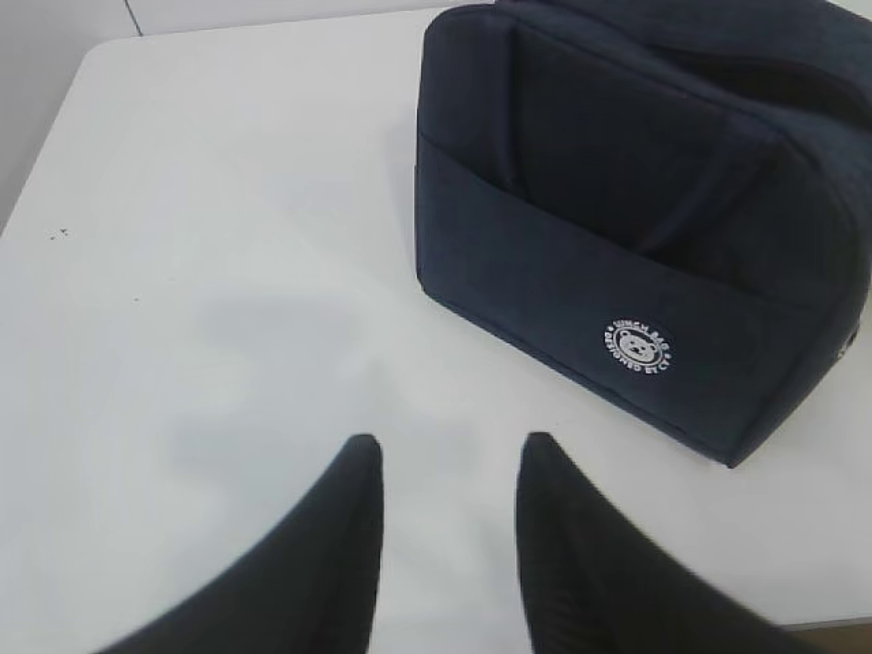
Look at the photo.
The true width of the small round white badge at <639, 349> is 3.4 centimeters.
